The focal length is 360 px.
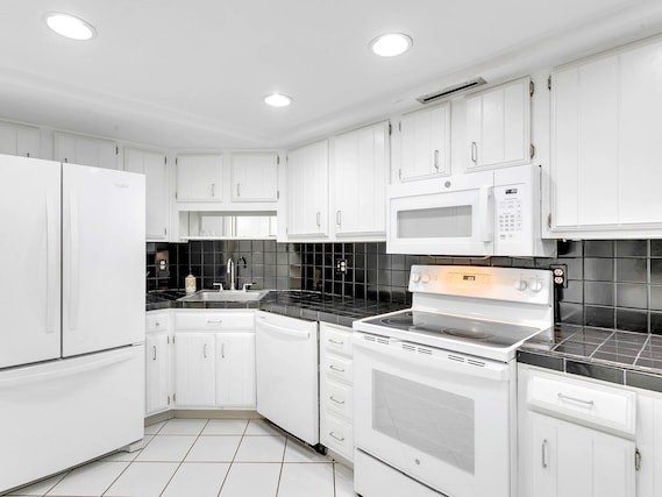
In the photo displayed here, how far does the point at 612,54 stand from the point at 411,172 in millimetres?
1015

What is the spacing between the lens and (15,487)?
181 centimetres

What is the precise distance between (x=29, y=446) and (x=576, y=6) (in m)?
3.24

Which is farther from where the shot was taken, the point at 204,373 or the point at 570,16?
the point at 204,373

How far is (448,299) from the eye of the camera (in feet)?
7.27

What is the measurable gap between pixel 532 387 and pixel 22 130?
3247 millimetres

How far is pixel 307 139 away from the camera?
2829mm

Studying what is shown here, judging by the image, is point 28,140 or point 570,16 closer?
point 570,16

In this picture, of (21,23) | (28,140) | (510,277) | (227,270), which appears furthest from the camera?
(227,270)

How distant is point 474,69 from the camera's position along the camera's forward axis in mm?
1814

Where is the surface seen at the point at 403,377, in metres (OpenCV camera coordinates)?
(0.35, 0.63, 1.75)

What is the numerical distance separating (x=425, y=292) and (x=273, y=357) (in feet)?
3.72

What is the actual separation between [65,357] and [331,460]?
1.69m

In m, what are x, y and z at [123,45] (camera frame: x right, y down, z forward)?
(-0.92, -0.90, 1.55)

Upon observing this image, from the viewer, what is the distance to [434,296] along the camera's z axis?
7.48 feet

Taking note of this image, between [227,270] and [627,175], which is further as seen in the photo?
[227,270]

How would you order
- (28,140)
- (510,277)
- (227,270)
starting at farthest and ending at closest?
(227,270), (28,140), (510,277)

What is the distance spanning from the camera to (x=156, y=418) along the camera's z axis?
266cm

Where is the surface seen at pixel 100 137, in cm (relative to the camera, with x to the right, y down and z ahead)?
(-177, -85, 266)

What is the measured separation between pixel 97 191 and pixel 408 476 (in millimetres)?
2303

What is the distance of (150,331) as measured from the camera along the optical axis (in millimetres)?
2537

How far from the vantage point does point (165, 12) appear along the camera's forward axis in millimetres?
1338

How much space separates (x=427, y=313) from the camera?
2.24 meters
